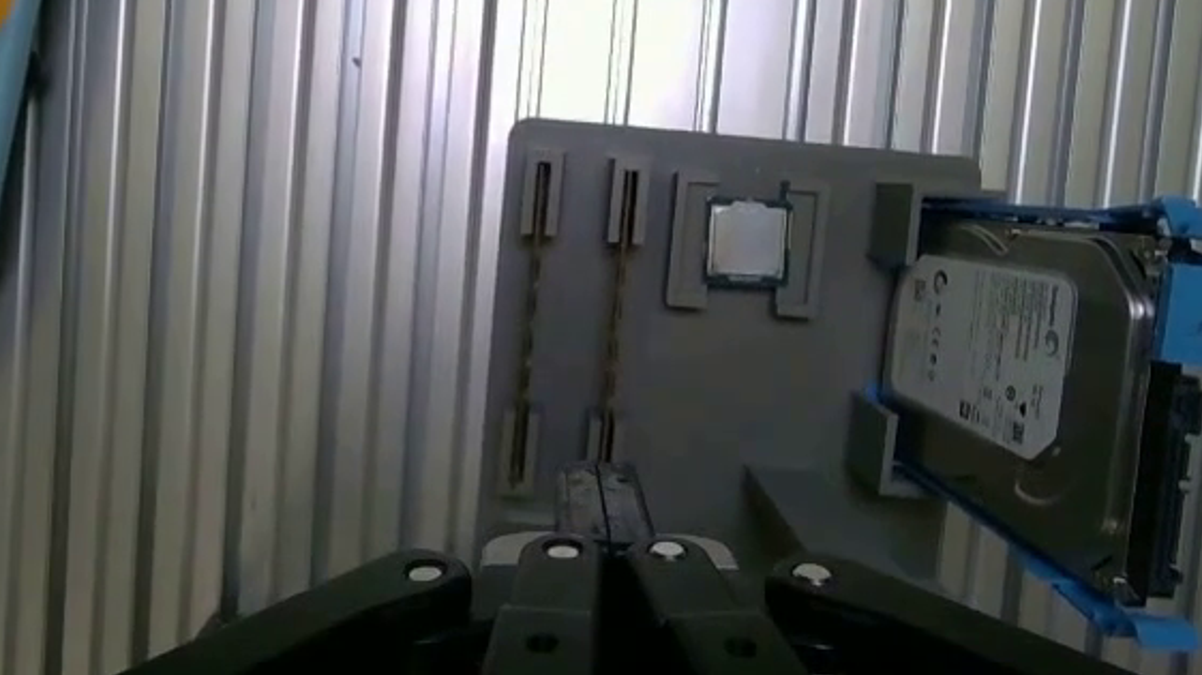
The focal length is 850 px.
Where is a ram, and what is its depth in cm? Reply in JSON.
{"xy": [613, 328], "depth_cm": 36.5}
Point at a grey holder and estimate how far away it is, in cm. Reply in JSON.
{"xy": [705, 388], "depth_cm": 37.0}
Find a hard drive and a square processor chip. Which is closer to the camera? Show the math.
Hard drive: at (1016, 369), depth ≈ 27.2 cm
Square processor chip: at (746, 245), depth ≈ 35.6 cm
Compare the depths: 27.2 < 35.6
Answer: hard drive
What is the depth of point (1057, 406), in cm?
25.1
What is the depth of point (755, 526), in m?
0.373
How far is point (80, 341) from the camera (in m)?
0.376
